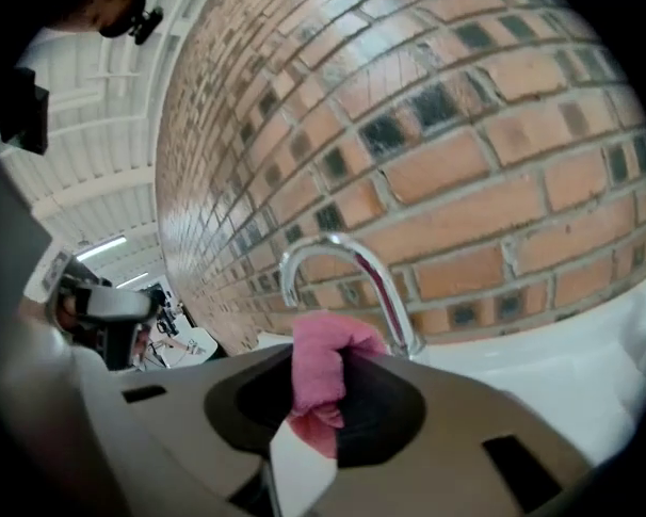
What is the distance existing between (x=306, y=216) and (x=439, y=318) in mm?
256

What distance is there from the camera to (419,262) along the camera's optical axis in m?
0.19

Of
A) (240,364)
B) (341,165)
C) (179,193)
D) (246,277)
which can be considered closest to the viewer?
(240,364)

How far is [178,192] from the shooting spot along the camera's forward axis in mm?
651

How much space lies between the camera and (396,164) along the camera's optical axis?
16.5 centimetres

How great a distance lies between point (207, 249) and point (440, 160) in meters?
0.78

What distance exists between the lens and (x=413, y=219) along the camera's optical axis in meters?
0.18

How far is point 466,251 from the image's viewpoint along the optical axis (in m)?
0.15

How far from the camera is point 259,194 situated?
0.30 meters

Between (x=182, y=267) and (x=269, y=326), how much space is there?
1.31 meters

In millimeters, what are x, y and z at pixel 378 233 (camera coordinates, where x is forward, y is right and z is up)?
(207, 74, 33)

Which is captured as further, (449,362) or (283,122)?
(283,122)

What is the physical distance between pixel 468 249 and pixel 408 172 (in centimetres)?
11.4

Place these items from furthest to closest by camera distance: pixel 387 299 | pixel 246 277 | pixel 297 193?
pixel 246 277, pixel 297 193, pixel 387 299

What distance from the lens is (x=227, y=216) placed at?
40.4 centimetres

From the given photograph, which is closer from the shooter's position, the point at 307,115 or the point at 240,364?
the point at 240,364

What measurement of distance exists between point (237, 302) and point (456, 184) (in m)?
0.71

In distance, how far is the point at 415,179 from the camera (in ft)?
0.53

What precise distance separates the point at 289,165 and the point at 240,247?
10.89 inches

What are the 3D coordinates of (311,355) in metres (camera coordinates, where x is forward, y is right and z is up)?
(0.087, -0.006, -0.058)

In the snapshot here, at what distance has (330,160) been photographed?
0.20 m

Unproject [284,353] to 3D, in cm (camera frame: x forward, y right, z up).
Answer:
(8.6, -2.3, -5.7)

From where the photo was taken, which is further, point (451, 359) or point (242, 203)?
point (242, 203)
